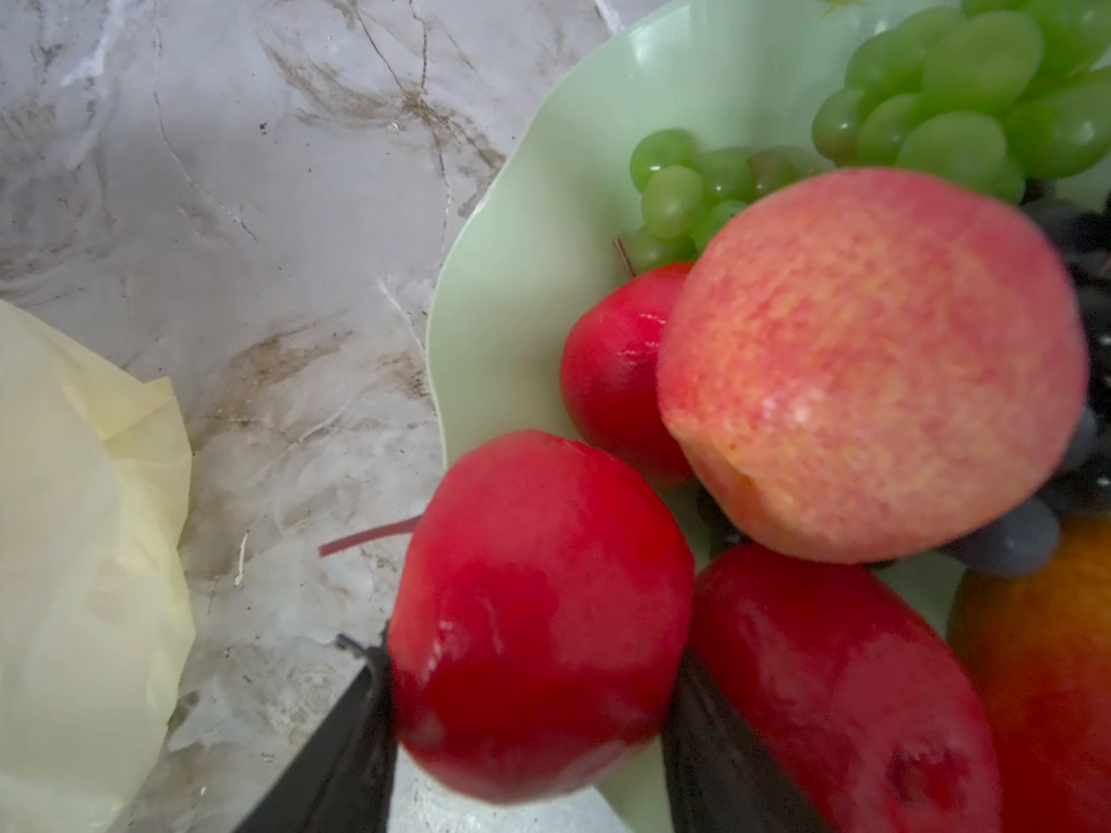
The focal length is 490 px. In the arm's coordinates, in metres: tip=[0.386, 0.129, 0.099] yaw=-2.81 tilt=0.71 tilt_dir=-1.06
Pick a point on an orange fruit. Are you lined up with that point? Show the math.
Orange fruit: at (1095, 678)
Going straight down, the gripper lands at: (535, 671)
Offset right in the picture ≈ 0.097 m
Offset up in the picture ≈ 0.003 m
Picture right, in the arm's axes = (cos(yaw), sin(yaw)) = (cos(-2.81), sin(-2.81)) = (-0.946, -0.326)
Picture up, in the arm's axes = (-sin(yaw), cos(yaw)) = (0.326, -0.946)
Move = offset right × picture right + offset up × picture up = 0.097 × (-0.946, -0.326) + 0.003 × (0.326, -0.946) = (-0.091, -0.034) m
New position = tip + move = (0.386, 0.129) + (-0.091, -0.034) = (0.295, 0.095) m
Length of the move = √((-0.091)² + (-0.034)²) = 0.097 m
Lined up (within 0.02 m)? 0.097 ≥ 0.02, so no
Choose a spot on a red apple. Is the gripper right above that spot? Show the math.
Red apple: at (533, 615)
Going straight down, the gripper lands at: (535, 671)
Offset right in the picture ≈ 0.003 m
Offset up in the picture ≈ 0.014 m
Picture right, in the arm's axes = (cos(yaw), sin(yaw)) = (cos(-2.81), sin(-2.81)) = (-0.946, -0.326)
Picture up, in the arm's axes = (-sin(yaw), cos(yaw)) = (0.326, -0.946)
Move = offset right × picture right + offset up × picture up = 0.003 × (-0.946, -0.326) + 0.014 × (0.326, -0.946) = (0.002, -0.014) m
New position = tip + move = (0.386, 0.129) + (0.002, -0.014) = (0.388, 0.115) m
Length of the move = √(0.002² + (-0.014)²) = 0.014 m
Lined up (within 0.02 m)? 0.014 < 0.02, so yes
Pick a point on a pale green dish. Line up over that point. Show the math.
Pale green dish: at (525, 205)
Going straight down, the gripper lands at: (535, 671)
Offset right in the picture ≈ -0.007 m
Offset up in the picture ≈ 0.106 m
Picture right, in the arm's axes = (cos(yaw), sin(yaw)) = (cos(-2.81), sin(-2.81)) = (-0.946, -0.326)
Picture up, in the arm's axes = (-sin(yaw), cos(yaw)) = (0.326, -0.946)
Move = offset right × picture right + offset up × picture up = -0.007 × (-0.946, -0.326) + 0.106 × (0.326, -0.946) = (0.041, -0.098) m
New position = tip + move = (0.386, 0.129) + (0.041, -0.098) = (0.427, 0.031) m
Length of the move = √(0.041² + (-0.098)²) = 0.106 m
Lined up already (within 0.02 m)? 0.106 ≥ 0.02, so no
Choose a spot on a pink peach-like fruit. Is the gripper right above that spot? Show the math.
Pink peach-like fruit: at (868, 365)
Going straight down, the gripper lands at: (535, 671)
Offset right in the picture ≈ 0.049 m
Offset up in the picture ≈ 0.045 m
Picture right, in the arm's axes = (cos(yaw), sin(yaw)) = (cos(-2.81), sin(-2.81)) = (-0.946, -0.326)
Picture up, in the arm's axes = (-sin(yaw), cos(yaw)) = (0.326, -0.946)
Move = offset right × picture right + offset up × picture up = 0.049 × (-0.946, -0.326) + 0.045 × (0.326, -0.946) = (-0.032, -0.059) m
New position = tip + move = (0.386, 0.129) + (-0.032, -0.059) = (0.354, 0.070) m
Length of the move = √((-0.032)² + (-0.059)²) = 0.067 m
Lined up (within 0.02 m)? 0.067 ≥ 0.02, so no
